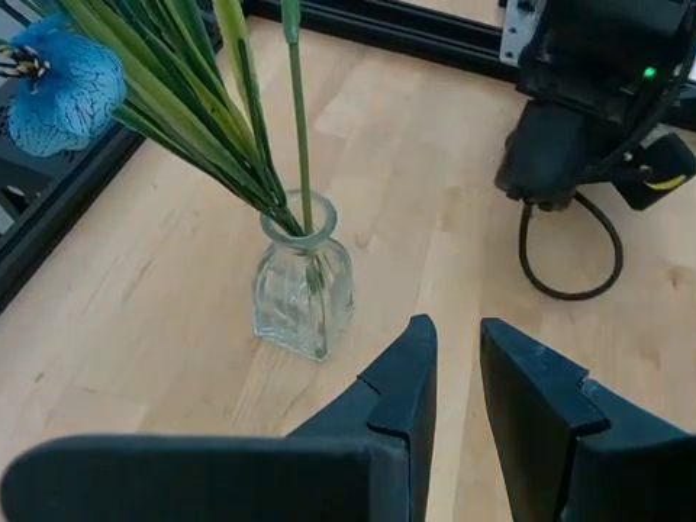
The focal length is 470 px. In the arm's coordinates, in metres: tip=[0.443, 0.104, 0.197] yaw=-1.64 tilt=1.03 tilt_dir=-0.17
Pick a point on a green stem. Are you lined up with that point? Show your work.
Green stem: at (305, 202)
Spot straight below the gripper: (380, 518)
Error right in the picture: about -0.056 m
Error up in the picture: about 0.121 m
Picture right, in the arm's axes = (cos(yaw), sin(yaw)) = (cos(-1.64), sin(-1.64)) = (-0.069, -0.998)
Picture up, in the arm's axes = (-sin(yaw), cos(yaw)) = (0.998, -0.069)
Move = error right * picture right + error up * picture up = -0.056 * (-0.069, -0.998) + 0.121 * (0.998, -0.069) = (0.125, 0.048) m
Target = tip + move = (0.443, 0.104) + (0.125, 0.048) = (0.568, 0.152) m
Length of the move = sqrt(0.125^2 + 0.048^2) = 0.134 m
Lined up (within 0.02 m)? 0.134 >= 0.02, so no
